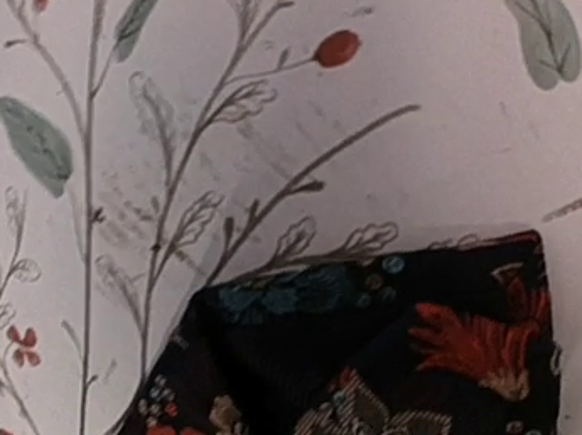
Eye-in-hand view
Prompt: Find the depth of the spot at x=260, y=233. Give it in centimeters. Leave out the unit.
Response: 10.3

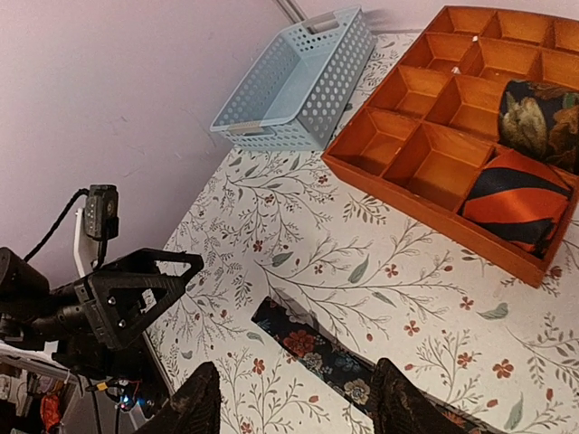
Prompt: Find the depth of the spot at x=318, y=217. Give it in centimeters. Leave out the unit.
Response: 38.4

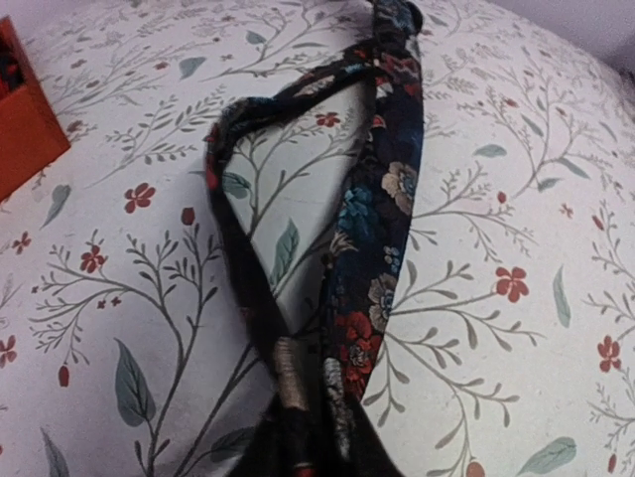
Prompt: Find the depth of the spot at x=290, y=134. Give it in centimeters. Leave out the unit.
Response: 16.7

